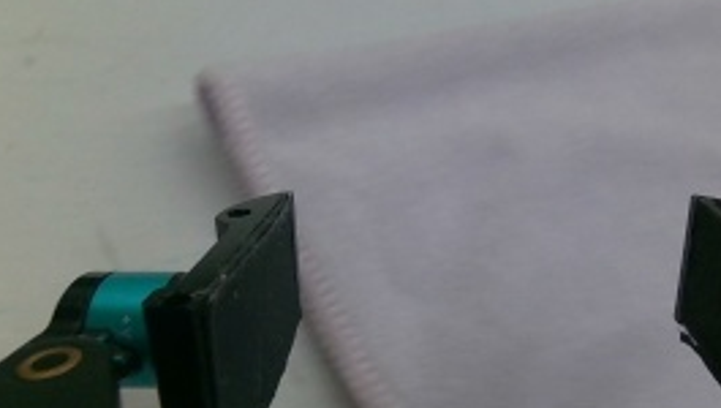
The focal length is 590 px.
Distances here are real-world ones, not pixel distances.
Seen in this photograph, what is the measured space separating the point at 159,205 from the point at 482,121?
9.8 cm

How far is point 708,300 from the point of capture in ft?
0.281

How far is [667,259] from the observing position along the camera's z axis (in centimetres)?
16.2

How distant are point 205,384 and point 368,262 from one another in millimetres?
78

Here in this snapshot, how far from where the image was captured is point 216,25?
0.617 ft

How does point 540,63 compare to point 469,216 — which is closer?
point 469,216

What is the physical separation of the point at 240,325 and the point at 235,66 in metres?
0.119

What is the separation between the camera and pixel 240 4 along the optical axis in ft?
0.646

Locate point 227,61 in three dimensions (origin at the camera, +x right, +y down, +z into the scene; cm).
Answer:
(-3.8, -4.2, 17.9)

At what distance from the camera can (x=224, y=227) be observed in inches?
3.54

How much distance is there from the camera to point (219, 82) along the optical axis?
0.567 ft

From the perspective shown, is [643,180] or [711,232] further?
[643,180]

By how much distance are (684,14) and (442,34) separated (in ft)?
0.434

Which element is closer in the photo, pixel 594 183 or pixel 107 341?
pixel 107 341

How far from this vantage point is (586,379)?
0.134m

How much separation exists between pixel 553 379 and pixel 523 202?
5.3 cm

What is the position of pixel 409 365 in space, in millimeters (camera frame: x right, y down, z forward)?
(11, 35, 129)

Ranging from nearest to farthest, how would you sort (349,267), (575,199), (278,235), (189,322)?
(189,322) → (278,235) → (349,267) → (575,199)

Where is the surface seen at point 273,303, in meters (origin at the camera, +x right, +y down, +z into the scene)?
(-0.012, 0.014, 0.087)

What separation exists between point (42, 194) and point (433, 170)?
95mm

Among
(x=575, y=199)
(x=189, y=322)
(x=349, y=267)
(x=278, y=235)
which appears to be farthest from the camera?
(x=575, y=199)

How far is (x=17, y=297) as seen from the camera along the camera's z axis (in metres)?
0.125

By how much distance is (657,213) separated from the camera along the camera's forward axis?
17.3 cm
